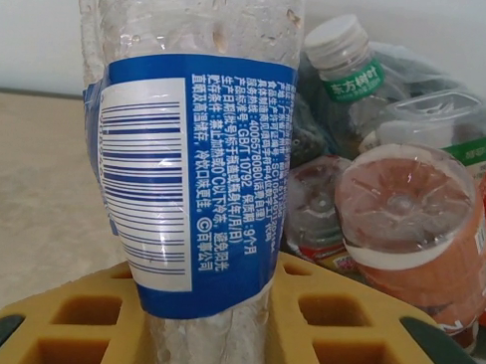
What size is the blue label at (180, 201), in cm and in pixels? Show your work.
Actual span ≈ 4.1 cm
Endpoints: (170, 317), (193, 54)
Span in the image = √((193 − 170)² + (317 − 54)²) = 264 px
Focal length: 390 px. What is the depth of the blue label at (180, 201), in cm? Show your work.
Distance = focal length × actual span ÷ span in the image = 390 × 4.1 ÷ 264 = 6.1 cm
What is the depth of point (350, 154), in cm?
28.0
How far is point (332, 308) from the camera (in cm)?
7.1
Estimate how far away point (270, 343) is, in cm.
6.7
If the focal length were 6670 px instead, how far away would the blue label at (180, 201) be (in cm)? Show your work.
Distance = focal length × actual span ÷ span in the image = 6670 × 4.1 ÷ 264 = 103.6 cm
